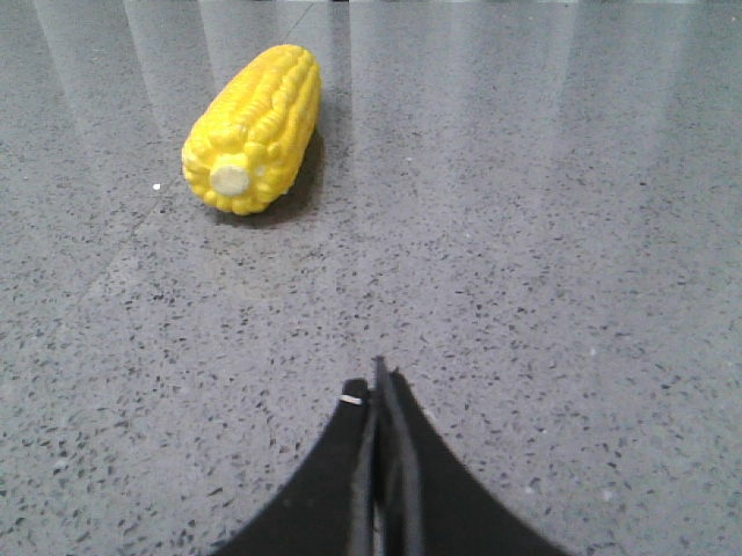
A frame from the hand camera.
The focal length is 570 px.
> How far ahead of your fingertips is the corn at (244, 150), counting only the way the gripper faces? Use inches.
5.5
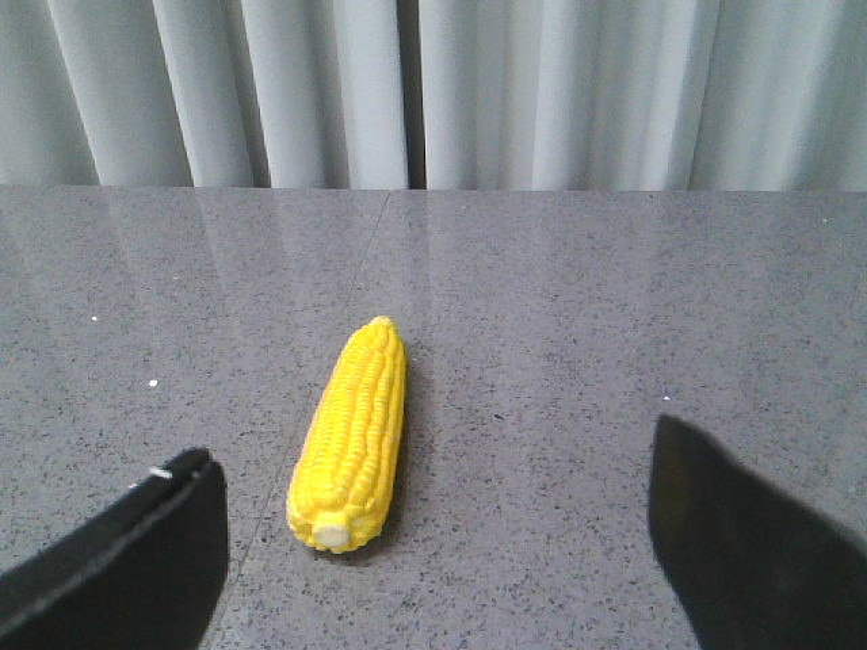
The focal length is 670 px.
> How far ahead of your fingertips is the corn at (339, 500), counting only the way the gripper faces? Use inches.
6.1
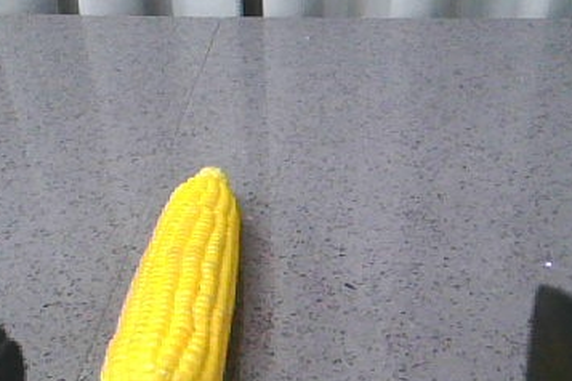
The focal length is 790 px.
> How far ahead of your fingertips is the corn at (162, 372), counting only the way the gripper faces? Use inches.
6.3
